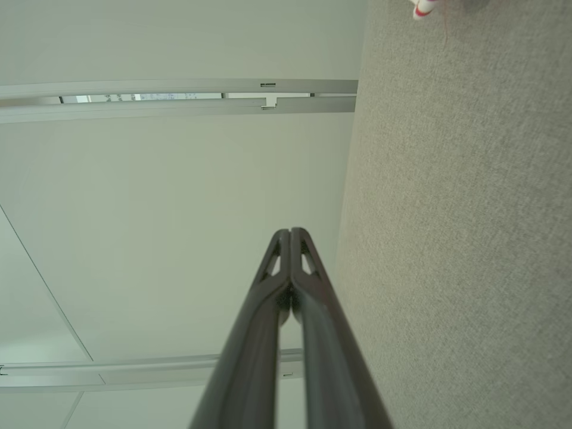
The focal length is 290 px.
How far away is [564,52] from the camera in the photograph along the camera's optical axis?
12.1 centimetres

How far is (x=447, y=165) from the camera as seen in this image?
0.201 m

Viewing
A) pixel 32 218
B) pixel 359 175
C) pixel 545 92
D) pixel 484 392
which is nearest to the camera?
pixel 545 92

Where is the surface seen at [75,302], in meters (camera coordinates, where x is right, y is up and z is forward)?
(-0.755, -0.318, 1.018)

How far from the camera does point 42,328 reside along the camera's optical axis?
42.60 inches

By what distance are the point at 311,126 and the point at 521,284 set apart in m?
0.654

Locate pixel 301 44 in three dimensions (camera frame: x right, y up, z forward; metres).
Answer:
(0.033, 0.381, 0.652)

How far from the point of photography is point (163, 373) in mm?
1264

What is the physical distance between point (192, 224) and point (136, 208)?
0.163 m

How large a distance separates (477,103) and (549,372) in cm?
14.7

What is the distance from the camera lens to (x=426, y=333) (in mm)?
238

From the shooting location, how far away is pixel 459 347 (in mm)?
201

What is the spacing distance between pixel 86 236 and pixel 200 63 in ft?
2.058

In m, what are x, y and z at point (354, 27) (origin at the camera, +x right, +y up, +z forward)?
(0.151, 0.414, 0.640)

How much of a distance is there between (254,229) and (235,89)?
404mm

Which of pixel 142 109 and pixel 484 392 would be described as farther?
pixel 142 109

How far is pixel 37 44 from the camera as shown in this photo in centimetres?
61.2

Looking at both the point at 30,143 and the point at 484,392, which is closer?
the point at 484,392

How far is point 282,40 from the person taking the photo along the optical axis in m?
0.646

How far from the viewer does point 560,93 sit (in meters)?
0.125

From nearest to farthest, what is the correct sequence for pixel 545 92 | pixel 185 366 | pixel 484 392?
pixel 545 92 < pixel 484 392 < pixel 185 366

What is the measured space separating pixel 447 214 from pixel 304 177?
0.630 m
